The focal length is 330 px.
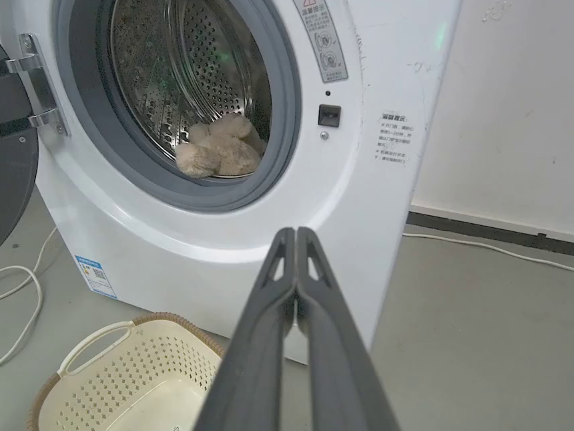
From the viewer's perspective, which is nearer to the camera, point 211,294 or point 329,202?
point 329,202

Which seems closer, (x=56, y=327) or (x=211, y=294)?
(x=211, y=294)

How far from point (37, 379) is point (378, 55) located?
2.539 feet

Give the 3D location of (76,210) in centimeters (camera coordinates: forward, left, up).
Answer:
(56.9, 36.8, 0.9)

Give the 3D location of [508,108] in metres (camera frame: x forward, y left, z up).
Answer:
(0.720, -0.494, 0.239)

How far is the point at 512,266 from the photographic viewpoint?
81.8 centimetres

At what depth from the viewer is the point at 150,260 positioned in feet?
1.88

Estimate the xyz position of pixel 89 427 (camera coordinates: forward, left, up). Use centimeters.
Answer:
(49.3, 30.7, -32.9)

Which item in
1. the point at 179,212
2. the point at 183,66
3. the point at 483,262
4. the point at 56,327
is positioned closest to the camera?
the point at 179,212

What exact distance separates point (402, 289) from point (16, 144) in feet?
2.54

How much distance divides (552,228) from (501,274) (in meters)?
0.19

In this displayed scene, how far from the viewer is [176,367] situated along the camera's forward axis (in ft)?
1.92

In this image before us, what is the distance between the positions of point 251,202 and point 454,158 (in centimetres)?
61.3

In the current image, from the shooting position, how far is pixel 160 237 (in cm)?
54.3

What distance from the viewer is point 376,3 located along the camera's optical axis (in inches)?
10.17

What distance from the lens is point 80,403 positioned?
477 millimetres

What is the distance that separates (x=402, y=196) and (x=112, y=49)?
0.46 meters

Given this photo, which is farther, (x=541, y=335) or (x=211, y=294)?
(x=541, y=335)

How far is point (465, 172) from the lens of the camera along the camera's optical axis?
82.9cm

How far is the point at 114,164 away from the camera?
50.0 cm

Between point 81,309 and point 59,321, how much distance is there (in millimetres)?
48

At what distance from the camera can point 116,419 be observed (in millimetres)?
532

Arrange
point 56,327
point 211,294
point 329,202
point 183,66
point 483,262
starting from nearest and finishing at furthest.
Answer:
point 329,202, point 211,294, point 183,66, point 56,327, point 483,262
